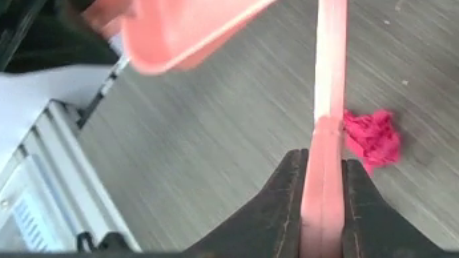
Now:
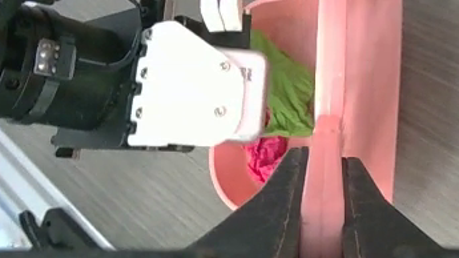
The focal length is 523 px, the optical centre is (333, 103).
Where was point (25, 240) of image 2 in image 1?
[75, 249]
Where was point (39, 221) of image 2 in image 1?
[96, 241]
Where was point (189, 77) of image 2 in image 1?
hidden
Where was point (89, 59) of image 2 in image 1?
moved
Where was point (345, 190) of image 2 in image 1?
on the gripper
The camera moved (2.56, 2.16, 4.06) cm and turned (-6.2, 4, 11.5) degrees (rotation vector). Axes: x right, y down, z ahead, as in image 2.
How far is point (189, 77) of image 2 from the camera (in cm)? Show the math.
Same point in image 1: hidden, so can't triangulate
Depth: about 22.7 cm
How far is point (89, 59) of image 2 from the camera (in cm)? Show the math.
Same point in image 1: it moved, so can't triangulate
Depth: about 25.3 cm
